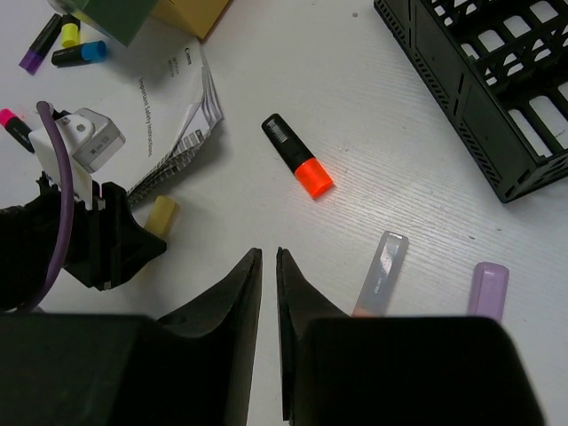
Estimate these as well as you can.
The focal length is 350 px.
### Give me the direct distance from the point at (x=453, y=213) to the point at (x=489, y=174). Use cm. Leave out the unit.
4.2

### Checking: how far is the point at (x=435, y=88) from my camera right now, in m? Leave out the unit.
0.314

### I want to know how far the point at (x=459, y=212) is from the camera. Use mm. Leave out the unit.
300

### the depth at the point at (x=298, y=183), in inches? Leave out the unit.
14.1

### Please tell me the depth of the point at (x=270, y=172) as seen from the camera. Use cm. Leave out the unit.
37.3

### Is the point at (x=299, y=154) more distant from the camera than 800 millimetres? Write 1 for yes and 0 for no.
0

